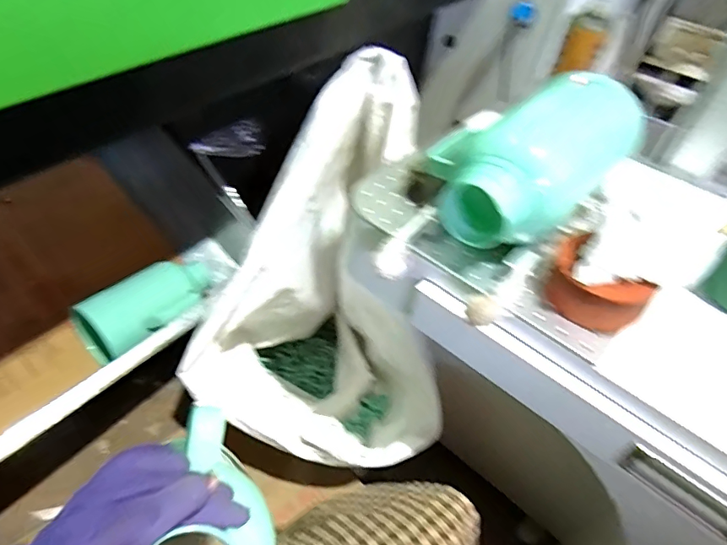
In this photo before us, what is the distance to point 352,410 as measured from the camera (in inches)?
37.51

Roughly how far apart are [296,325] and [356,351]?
0.14 metres

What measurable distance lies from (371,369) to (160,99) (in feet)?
2.17

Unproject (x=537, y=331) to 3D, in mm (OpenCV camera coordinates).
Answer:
(169, 58, 496)

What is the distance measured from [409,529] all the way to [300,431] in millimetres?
361

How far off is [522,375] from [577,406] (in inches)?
2.30

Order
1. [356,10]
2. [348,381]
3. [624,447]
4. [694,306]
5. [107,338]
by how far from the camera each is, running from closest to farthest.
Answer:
[624,447] → [694,306] → [107,338] → [356,10] → [348,381]

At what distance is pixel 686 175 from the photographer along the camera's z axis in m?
0.71

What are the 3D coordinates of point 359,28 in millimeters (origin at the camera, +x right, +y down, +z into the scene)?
(-10, -462, 931)

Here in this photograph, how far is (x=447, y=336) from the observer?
57.2cm

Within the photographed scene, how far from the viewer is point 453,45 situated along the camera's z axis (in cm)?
138.7

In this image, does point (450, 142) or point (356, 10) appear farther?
point (356, 10)

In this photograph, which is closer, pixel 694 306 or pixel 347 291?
pixel 694 306

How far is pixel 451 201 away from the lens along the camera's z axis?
494 mm

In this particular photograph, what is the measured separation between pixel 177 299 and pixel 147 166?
1.075 feet

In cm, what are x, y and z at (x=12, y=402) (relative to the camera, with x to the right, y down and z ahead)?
(-57.3, 21.2, 76.0)

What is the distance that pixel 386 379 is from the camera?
1003mm

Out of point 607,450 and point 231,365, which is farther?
point 231,365

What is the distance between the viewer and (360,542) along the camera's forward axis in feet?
1.35

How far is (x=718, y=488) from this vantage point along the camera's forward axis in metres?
0.44

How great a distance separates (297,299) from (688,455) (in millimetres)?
647

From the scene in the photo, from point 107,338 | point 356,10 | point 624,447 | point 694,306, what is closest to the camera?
point 624,447

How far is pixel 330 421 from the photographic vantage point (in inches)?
31.86
